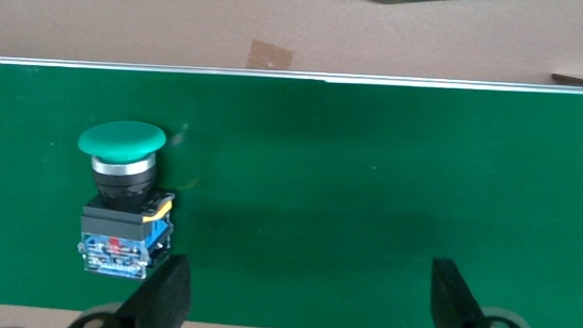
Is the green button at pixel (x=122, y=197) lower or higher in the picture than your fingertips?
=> higher
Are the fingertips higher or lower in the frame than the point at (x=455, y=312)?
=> higher
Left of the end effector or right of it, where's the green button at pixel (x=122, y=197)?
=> left
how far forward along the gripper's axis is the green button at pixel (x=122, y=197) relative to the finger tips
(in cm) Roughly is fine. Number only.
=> 4
